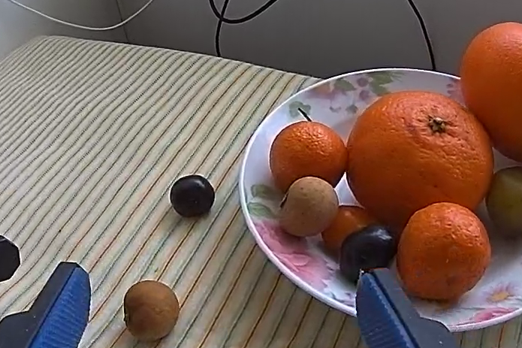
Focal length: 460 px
the brown fruit located at (150, 304) grip opening:
25mm
the brown fruit located at (150, 304) depth (from camera):
192mm
